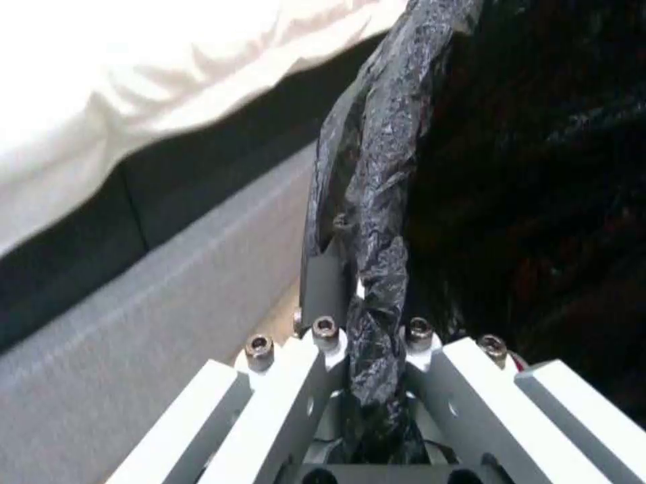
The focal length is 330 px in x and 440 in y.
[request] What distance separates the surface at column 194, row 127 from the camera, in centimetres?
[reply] approximately 36.9 centimetres
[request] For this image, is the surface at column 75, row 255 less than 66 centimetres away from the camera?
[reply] yes
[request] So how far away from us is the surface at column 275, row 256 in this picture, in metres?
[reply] approximately 0.581 metres
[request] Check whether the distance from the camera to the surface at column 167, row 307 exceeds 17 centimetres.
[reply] yes
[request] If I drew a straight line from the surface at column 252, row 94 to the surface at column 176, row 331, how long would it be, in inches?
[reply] approximately 10.3 inches
